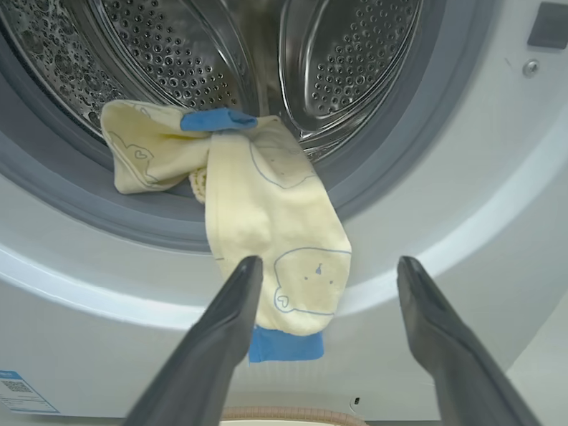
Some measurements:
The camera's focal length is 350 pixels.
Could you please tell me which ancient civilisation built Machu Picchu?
Machu Picchu was built by the Inca civilisation in the fifteenth century.

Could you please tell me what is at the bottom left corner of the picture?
A blue and white label

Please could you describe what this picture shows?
Two dark gripper fingers are in front of an open white washing machine, with a pale yellow, blue-trimmed piece of fabric hanging out of its metal drum.

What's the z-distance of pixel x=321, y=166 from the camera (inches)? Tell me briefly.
Roughly 10.4 in.

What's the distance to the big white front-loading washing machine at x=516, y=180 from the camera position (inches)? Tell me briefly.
About 8.3 in.

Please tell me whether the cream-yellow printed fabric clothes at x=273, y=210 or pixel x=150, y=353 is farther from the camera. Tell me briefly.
Pixel x=150, y=353 sits farther back.

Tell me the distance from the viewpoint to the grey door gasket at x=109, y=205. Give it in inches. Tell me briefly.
The camera is 10.2 in from the grey door gasket at x=109, y=205.

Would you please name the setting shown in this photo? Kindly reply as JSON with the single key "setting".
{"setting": "the open door area of a front-loading washing machine"}

